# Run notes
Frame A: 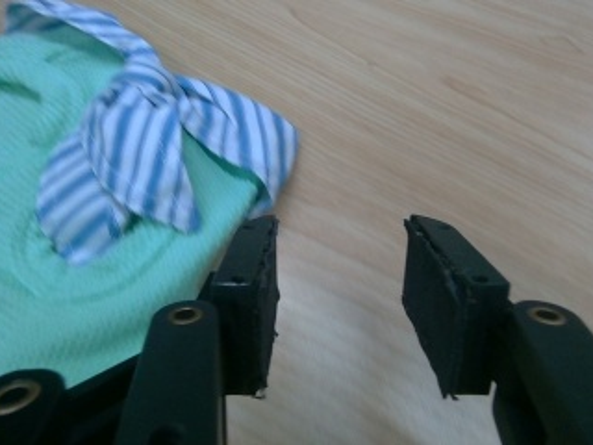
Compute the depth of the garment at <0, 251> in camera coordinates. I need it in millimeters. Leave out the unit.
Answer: 145
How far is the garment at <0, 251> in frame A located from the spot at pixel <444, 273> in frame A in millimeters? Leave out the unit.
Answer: 150
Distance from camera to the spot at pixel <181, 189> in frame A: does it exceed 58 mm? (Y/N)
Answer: Y
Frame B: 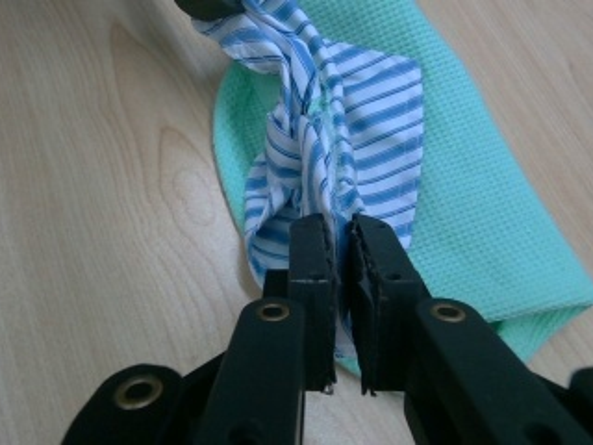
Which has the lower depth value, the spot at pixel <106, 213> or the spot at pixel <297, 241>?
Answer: spot at pixel <297, 241>
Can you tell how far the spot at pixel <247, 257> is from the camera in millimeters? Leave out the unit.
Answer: 144
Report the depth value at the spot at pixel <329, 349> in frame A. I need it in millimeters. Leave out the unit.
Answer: 130
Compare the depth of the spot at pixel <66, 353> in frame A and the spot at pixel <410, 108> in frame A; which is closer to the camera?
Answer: spot at pixel <66, 353> in frame A
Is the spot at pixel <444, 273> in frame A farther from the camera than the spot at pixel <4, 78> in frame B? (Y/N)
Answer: N
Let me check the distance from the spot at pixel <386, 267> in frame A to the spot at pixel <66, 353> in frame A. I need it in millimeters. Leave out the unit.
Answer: 108
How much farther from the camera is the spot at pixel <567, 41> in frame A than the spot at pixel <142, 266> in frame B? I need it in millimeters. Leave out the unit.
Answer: 57
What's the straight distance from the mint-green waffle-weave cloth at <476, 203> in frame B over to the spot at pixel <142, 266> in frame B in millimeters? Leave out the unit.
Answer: 129
